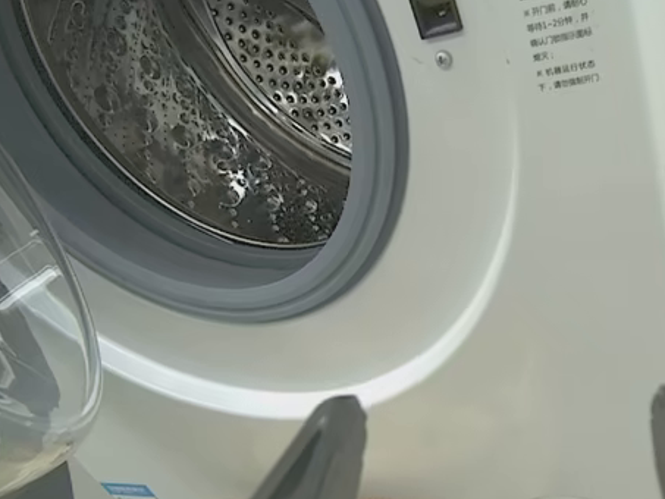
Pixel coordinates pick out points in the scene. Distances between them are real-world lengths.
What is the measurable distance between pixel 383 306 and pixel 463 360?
0.07m

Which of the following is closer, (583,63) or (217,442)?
(583,63)

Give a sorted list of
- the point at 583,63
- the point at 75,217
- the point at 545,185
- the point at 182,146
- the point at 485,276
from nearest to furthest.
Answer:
the point at 583,63, the point at 545,185, the point at 485,276, the point at 75,217, the point at 182,146

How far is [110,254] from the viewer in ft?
1.90

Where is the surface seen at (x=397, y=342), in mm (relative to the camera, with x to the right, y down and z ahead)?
(44, 64, 502)

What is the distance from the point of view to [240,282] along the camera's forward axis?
55.2cm

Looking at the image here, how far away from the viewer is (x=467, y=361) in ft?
1.49

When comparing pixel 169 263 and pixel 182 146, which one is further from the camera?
pixel 182 146

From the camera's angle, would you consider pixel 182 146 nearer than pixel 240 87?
Yes

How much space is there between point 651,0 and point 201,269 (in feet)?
1.22

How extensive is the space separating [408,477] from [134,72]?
41.0 centimetres

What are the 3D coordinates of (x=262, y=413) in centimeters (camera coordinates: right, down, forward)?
(-5.3, 12.7, 58.6)

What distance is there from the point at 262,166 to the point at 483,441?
324 millimetres

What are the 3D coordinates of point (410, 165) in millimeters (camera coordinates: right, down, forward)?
(44, -48, 417)

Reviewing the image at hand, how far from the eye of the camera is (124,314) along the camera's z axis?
2.019 feet

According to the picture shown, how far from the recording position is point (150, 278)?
57.6 cm

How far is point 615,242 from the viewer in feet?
1.18

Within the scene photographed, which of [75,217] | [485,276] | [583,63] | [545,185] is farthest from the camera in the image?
[75,217]

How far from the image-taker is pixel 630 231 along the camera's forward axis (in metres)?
0.35

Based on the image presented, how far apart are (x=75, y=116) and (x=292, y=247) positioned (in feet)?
0.63

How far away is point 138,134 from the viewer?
0.65 m

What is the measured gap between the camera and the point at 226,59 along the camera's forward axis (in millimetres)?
756

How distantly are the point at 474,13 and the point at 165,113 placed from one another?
0.39 metres
